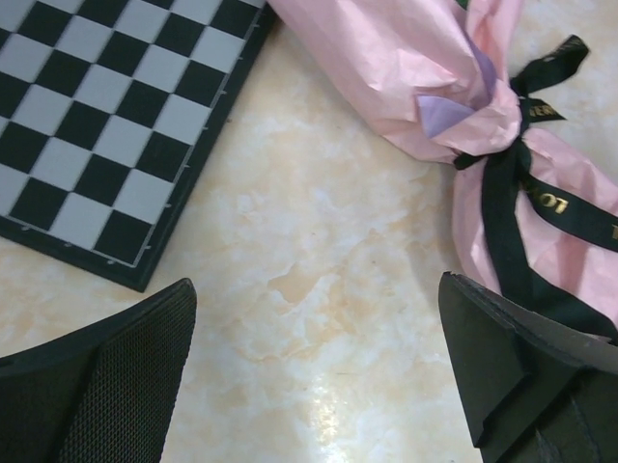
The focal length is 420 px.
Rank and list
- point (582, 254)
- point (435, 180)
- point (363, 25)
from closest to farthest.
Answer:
point (363, 25), point (582, 254), point (435, 180)

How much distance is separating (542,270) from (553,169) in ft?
0.249

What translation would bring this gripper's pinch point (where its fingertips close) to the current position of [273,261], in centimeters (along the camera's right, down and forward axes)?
(-3.4, 0.6, 19.7)

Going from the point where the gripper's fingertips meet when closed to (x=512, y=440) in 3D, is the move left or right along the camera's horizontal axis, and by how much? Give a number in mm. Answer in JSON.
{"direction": "right", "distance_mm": 41}

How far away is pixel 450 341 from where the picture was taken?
0.446 ft

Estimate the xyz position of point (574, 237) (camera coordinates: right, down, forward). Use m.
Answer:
(0.205, 0.005, 0.313)

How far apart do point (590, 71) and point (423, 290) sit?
278mm

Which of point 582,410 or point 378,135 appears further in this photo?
point 378,135

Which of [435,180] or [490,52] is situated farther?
[435,180]

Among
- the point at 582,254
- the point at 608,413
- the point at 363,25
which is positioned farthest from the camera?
the point at 582,254

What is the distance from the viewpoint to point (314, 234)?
1.155 feet

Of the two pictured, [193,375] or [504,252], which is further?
[193,375]

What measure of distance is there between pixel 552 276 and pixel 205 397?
0.920 feet

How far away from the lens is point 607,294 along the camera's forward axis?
0.968ft

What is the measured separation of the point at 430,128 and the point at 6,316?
1.162ft

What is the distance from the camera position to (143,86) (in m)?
0.351

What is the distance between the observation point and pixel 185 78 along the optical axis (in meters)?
0.354

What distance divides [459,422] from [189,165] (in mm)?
298

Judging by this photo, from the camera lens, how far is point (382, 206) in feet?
1.179

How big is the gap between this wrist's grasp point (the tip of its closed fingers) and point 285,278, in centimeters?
19.7

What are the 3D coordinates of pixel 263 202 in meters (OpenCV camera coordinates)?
(-0.039, -0.025, 0.356)

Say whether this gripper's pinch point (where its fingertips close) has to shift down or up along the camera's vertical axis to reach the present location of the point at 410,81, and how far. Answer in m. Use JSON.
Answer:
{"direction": "up", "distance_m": 0.125}

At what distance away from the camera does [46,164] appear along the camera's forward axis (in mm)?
334

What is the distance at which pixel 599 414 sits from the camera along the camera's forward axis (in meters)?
0.064

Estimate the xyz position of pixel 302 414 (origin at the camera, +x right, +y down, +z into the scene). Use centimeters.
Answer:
(-0.5, 14.2, 32.3)

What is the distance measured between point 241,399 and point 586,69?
0.439 metres

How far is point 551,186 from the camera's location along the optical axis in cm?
27.6
